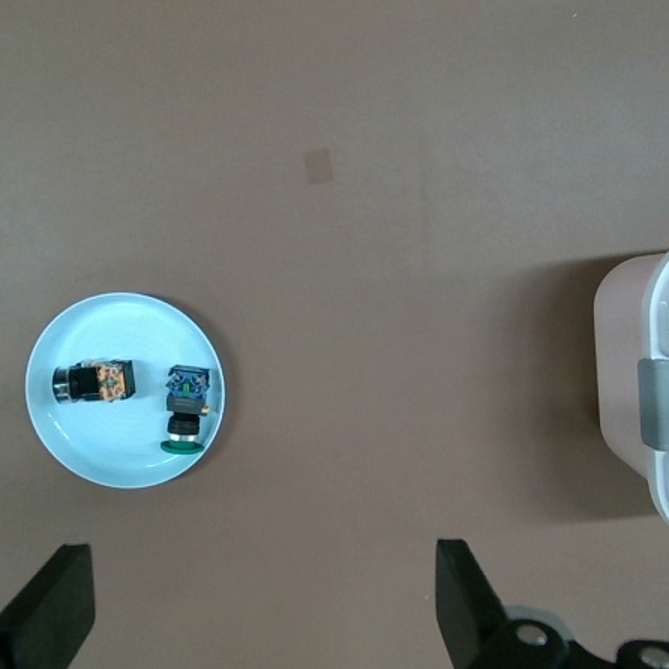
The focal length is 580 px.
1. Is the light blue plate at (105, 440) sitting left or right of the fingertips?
left
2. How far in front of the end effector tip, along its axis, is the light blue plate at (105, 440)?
about 383 millimeters
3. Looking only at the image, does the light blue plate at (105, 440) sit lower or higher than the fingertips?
higher
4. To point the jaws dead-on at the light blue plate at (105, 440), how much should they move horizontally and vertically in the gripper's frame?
180 millimeters to the left, 73 millimeters down
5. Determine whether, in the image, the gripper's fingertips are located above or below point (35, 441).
below
